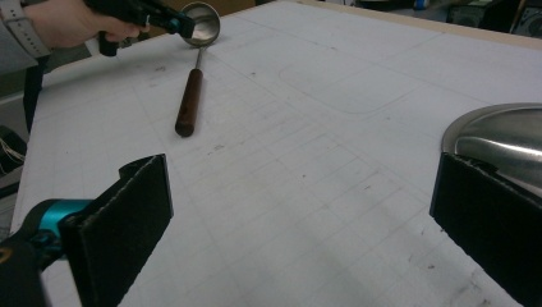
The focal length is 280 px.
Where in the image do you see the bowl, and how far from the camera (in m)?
(201, 22), 0.474 m

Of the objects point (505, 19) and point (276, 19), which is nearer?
point (276, 19)

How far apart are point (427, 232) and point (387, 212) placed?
0.89 inches

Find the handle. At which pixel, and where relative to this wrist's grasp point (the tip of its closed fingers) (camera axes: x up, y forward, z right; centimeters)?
[189, 102], offset (5.8, 17.2, -9.2)

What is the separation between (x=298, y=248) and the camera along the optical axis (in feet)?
0.51

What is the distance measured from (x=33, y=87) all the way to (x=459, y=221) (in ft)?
1.77

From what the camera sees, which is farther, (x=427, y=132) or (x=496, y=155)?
(x=427, y=132)

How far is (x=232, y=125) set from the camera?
0.863ft

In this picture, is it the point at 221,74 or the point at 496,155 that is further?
the point at 221,74

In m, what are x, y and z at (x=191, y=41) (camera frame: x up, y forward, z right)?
(0.186, 0.462, -0.133)

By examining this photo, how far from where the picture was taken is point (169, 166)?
22.9 centimetres

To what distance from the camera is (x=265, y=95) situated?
0.988ft

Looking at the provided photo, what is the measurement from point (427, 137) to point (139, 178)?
20.9cm

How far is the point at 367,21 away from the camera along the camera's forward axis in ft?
1.46

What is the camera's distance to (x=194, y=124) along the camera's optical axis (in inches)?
10.79

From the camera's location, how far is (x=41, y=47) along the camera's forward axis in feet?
1.17

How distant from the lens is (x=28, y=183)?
0.24 metres

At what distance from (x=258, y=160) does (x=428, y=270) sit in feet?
0.43

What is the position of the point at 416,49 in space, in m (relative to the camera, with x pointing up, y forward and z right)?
(0.127, 0.338, 0.178)
